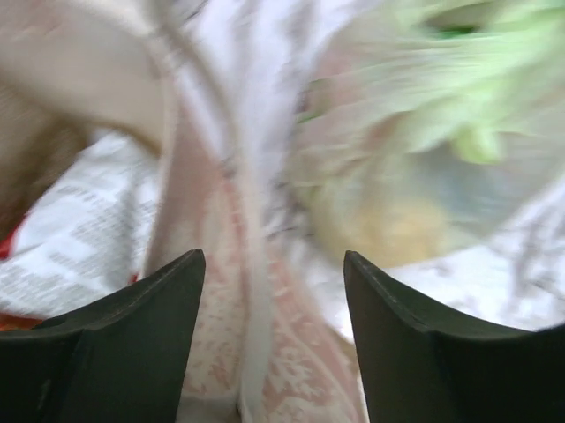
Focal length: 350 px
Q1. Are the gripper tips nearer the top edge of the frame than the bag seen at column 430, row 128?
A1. No.

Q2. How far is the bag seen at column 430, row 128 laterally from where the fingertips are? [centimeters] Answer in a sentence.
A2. The TCP must translate sideways to align with the bag seen at column 430, row 128, by 9.7 cm to the right.

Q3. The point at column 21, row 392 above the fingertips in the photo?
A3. No.

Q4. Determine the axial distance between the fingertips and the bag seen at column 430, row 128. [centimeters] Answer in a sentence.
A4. Depth-wise, along the approach, the bag seen at column 430, row 128 lies in front of the fingers by 9.8 cm.

